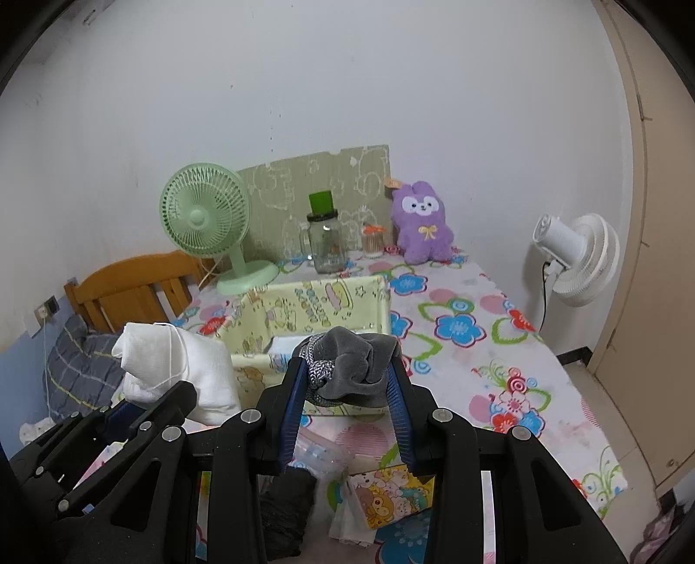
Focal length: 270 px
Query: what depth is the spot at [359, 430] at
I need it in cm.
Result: Roughly 26.1 cm.
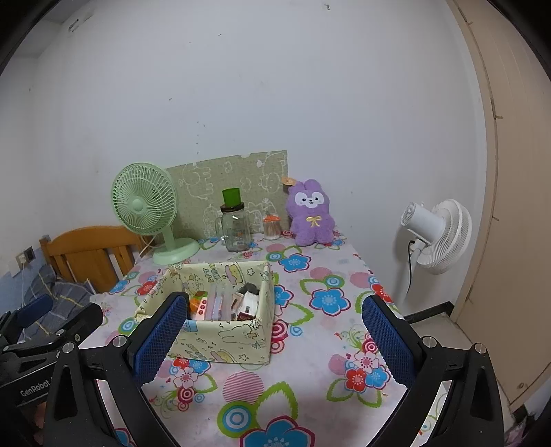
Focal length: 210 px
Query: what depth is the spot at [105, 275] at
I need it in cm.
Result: Roughly 79.1 cm.
